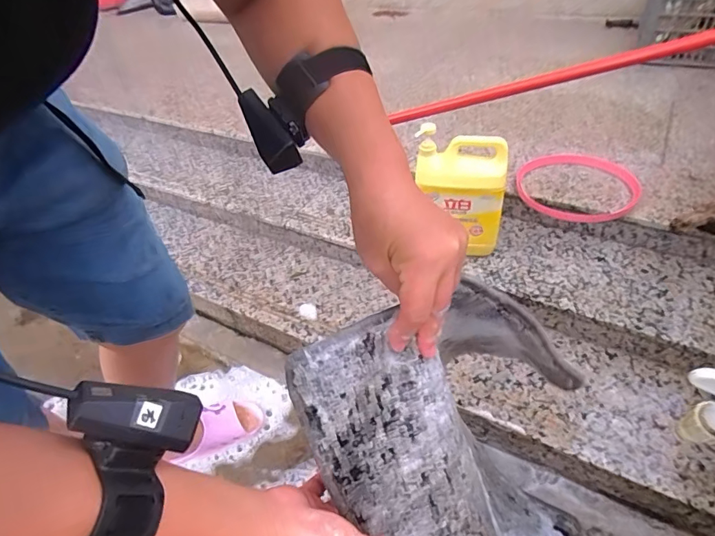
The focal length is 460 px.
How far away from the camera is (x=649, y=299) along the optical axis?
85.6cm

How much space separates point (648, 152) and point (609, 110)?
0.244 meters

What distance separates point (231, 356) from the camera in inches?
42.04

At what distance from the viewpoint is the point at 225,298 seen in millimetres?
1062

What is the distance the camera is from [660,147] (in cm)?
108.1

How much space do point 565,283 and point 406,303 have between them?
70.8 cm

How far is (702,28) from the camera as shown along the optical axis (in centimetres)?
131.8

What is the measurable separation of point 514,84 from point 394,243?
1413mm

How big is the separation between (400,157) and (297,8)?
0.140m

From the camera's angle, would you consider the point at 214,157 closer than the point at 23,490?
No

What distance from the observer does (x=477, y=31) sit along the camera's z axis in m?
1.729

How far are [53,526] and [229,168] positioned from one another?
122.0cm

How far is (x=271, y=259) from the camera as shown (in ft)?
3.745

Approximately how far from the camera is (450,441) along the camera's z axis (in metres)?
0.411

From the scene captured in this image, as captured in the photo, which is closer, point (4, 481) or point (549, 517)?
point (4, 481)

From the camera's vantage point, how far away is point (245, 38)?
385 millimetres

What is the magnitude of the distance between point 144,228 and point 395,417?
14.83 inches

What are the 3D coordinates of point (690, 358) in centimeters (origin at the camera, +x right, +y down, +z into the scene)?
(57.7, 15.7, 78.8)

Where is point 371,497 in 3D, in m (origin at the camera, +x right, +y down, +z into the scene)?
(0.012, 0.191, 0.379)

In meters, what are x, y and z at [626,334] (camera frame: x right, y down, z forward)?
(0.490, 0.121, 0.830)

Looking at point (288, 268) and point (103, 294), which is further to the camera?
point (288, 268)

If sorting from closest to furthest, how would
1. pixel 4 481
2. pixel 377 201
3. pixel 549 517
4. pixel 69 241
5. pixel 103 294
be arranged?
1. pixel 4 481
2. pixel 377 201
3. pixel 69 241
4. pixel 103 294
5. pixel 549 517

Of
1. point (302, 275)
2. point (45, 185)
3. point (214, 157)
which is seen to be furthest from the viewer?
point (214, 157)
